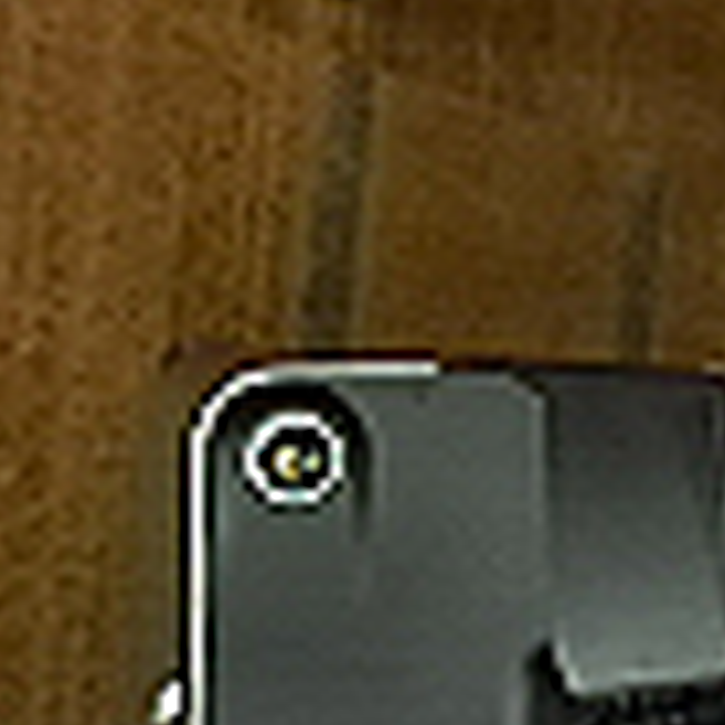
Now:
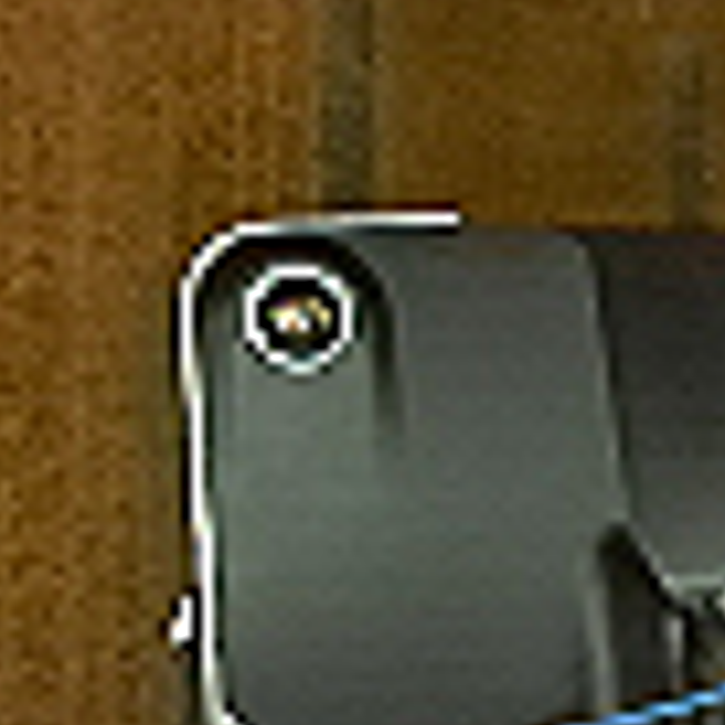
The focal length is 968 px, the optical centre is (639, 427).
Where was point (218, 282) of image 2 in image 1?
[227, 430]
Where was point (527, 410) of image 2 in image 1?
[478, 543]
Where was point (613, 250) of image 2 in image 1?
[563, 392]
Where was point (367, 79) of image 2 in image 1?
[358, 175]
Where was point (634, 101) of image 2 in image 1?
[598, 209]
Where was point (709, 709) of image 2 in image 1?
out of view
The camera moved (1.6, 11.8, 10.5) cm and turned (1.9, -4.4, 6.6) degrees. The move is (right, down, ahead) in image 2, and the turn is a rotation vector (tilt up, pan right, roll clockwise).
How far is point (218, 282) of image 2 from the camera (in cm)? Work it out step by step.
Same point in image 1: (227, 430)
Lens distortion: small
With the camera's turn undone = (227, 430) rotated by (-1.9, 4.4, -6.6) degrees = (316, 503)
Parallax in y = 503 − 282 = 221 px
Pixels from centre = 503 − 427 = 76 px
Depth = (focal length × move down − pixels from centre × move ahead) / parallax = (968 × 11.8 − 76 × 10.5) / 221 = (11422.4 − 798) / 221 = 10624.4 / 221 = 48.1 cm
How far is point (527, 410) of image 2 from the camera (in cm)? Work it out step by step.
Same point in image 1: (478, 543)
Lens distortion: small
With the camera's turn undone = (478, 543) rotated by (-1.9, 4.4, -6.6) degrees = (569, 588)
Parallax in y = 588 − 410 = 178 px
Pixels from centre = 588 − 427 = 161 px
Depth = (focal length × move down − pixels from centre × move ahead) / parallax = (968 × 11.8 − 161 × 10.5) / 178 = (11422.4 − 1690.5) / 178 = 9731.9 / 178 = 54.7 cm
